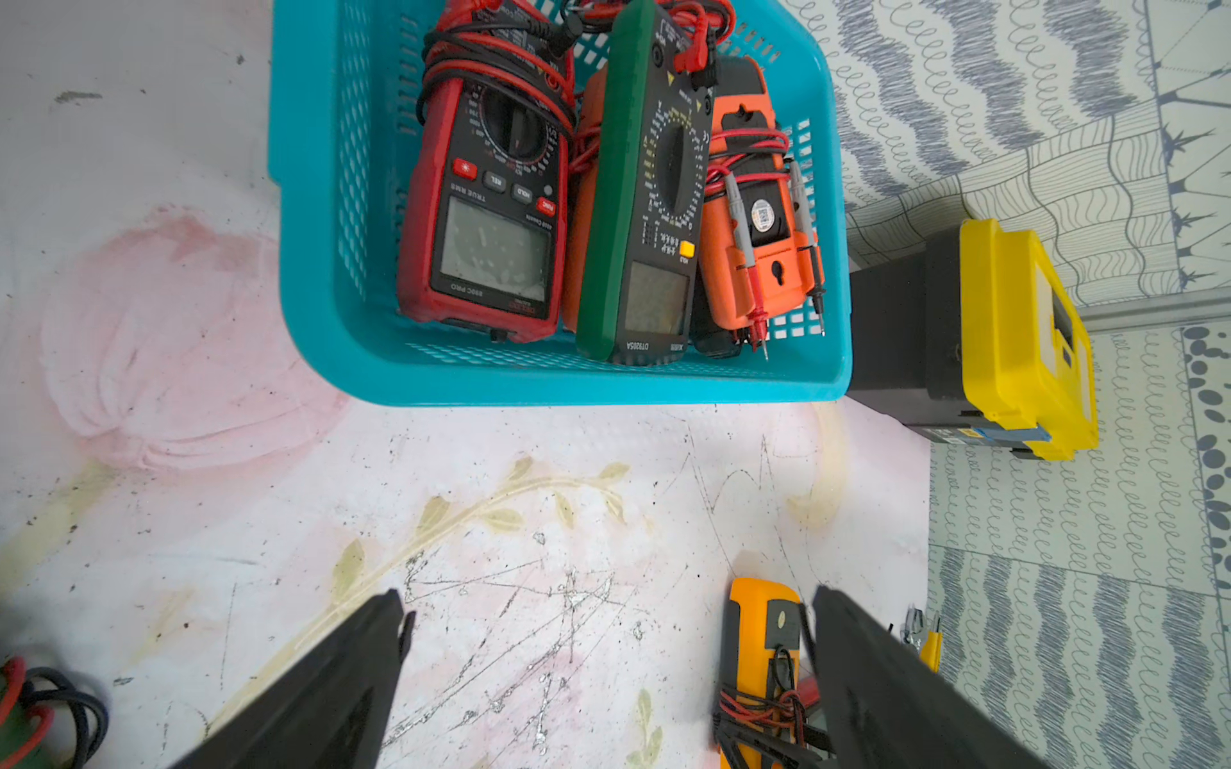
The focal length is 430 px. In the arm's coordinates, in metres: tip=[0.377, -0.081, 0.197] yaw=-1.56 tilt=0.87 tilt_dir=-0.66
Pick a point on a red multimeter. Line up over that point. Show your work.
Red multimeter: at (481, 260)
Where the gripper would land: (414, 524)
Error right in the image ≈ 0.008 m
Error up in the image ≈ 0.124 m
Image right, in the arm's axes = (cos(yaw), sin(yaw)) = (cos(-1.56), sin(-1.56)) = (0.011, -1.000)
Image up, in the arm's axes = (-sin(yaw), cos(yaw)) = (1.000, 0.011)
Move = error right · image right + error up · image up = 0.008 · (0.011, -1.000) + 0.124 · (1.000, 0.011) = (0.124, -0.007) m
New position = tip + move = (0.377, -0.081) + (0.124, -0.007) = (0.501, -0.088) m
Length of the move = √(0.124² + (-0.007)²) = 0.124 m
Lined up already (within 0.02 m)? 0.124 ≥ 0.02, so no
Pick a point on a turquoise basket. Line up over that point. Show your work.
Turquoise basket: at (327, 172)
Where the gripper would land: (414, 524)
Error right in the image ≈ -0.059 m
Error up in the image ≈ 0.115 m
Image right, in the arm's axes = (cos(yaw), sin(yaw)) = (cos(-1.56), sin(-1.56)) = (0.011, -1.000)
Image up, in the arm's axes = (-sin(yaw), cos(yaw)) = (1.000, 0.011)
Move = error right · image right + error up · image up = -0.059 · (0.011, -1.000) + 0.115 · (1.000, 0.011) = (0.114, 0.060) m
New position = tip + move = (0.377, -0.081) + (0.114, 0.060) = (0.491, -0.021) m
Length of the move = √(0.114² + 0.060²) = 0.129 m
Lined up already (within 0.02 m)? 0.129 ≥ 0.02, so no
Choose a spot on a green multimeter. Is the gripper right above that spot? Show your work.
Green multimeter: at (635, 311)
Where the gripper would land: (414, 524)
Error right in the image ≈ 0.084 m
Error up in the image ≈ 0.105 m
Image right, in the arm's axes = (cos(yaw), sin(yaw)) = (cos(-1.56), sin(-1.56)) = (0.011, -1.000)
Image up, in the arm's axes = (-sin(yaw), cos(yaw)) = (1.000, 0.011)
Move = error right · image right + error up · image up = 0.084 · (0.011, -1.000) + 0.105 · (1.000, 0.011) = (0.106, -0.083) m
New position = tip + move = (0.377, -0.081) + (0.106, -0.083) = (0.483, -0.164) m
Length of the move = √(0.106² + (-0.083)²) = 0.135 m
Lined up (within 0.02 m)? 0.135 ≥ 0.02, so no
